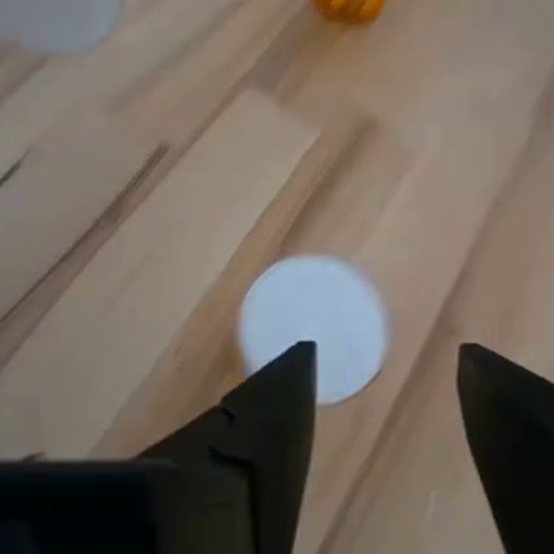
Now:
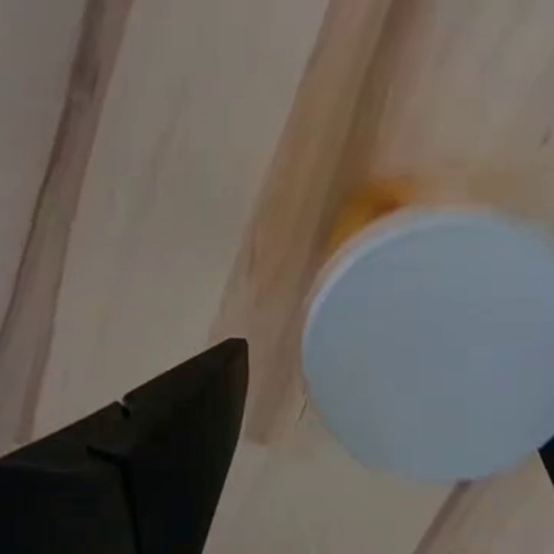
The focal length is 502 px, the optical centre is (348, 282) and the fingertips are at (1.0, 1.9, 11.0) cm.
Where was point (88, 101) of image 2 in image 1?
[109, 226]
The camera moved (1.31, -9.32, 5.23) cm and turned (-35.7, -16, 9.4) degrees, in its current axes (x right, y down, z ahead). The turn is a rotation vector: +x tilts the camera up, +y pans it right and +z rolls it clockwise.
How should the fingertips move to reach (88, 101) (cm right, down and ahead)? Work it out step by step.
Same point in image 1: (109, 226)
Lens distortion: small
Without the rotation = (109, 226) rotated by (35.7, 16, -9.4) degrees = (190, -99)
Disparity in y = -99 - 101 = -200 px
Pixels from centre = -99 - 282 = -381 px
Depth = (focal length * move down - pixels from centre * move ahead) / disparity = (502 * (-9.32) - (-381) * 5.23) / (-200) = (-4678.64 - (-1992.63)) / (-200) = -2686.01 / (-200) = 13.4 cm
Right of the camera = (x - centre x) * depth / focal length = (88 - 348) * 13.4 / 502 = -6.9 cm
Down from the camera = (y - centre y) * depth / focal length = (101 - 282) * 13.4 / 502 = -4.8 cm
Offset = (right, down, depth) - fingertips = (-6.9, -4.8, 13.4) - (1.0, 1.9, 11.0) = (-7.9, -6.7, 2.4) cm
If I closed now, would that point be between the fingertips? no
